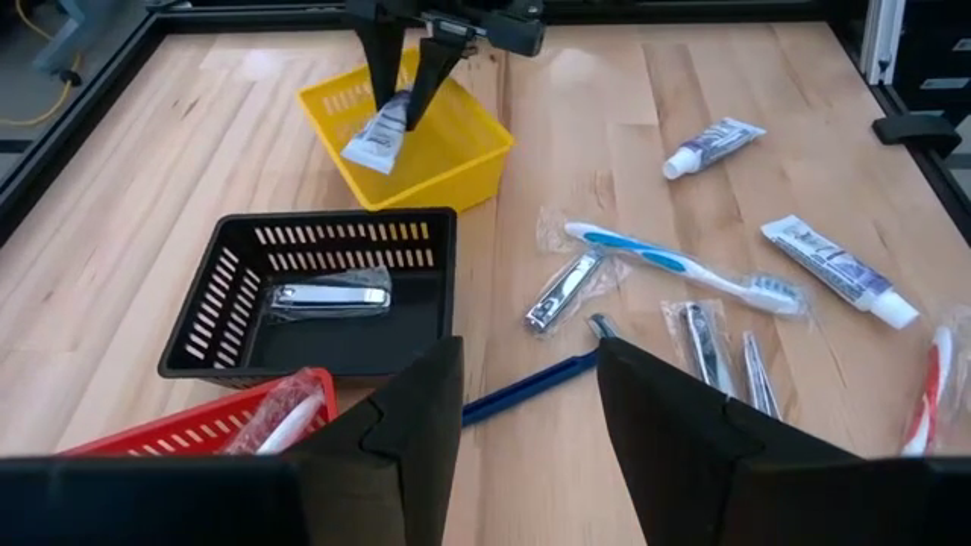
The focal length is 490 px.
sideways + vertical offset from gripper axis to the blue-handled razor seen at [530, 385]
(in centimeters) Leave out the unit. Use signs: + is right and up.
(1.3, -10.5)
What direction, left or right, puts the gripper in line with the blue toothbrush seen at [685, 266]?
right
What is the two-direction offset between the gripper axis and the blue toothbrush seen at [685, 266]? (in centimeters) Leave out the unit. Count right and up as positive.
(11.9, -4.9)
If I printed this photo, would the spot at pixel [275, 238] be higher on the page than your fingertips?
yes
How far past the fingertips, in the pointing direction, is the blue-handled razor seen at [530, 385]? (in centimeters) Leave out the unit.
15.6
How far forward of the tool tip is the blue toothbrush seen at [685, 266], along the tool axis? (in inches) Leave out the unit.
8.4
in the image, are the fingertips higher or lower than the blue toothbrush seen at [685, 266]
lower
